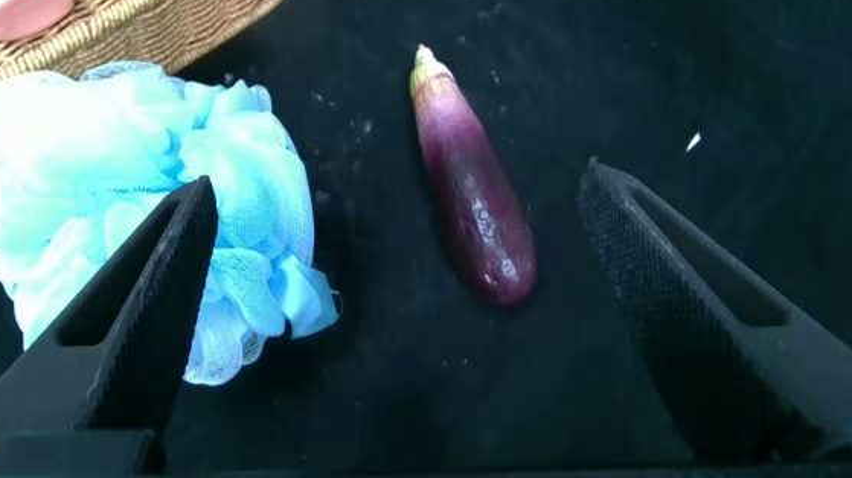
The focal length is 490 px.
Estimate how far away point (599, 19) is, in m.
0.369
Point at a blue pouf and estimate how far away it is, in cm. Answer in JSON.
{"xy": [122, 191], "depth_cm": 16.6}
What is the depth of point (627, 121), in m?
0.338
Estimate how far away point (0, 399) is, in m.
0.065
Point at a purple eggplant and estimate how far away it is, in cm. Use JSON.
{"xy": [473, 197], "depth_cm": 26.2}
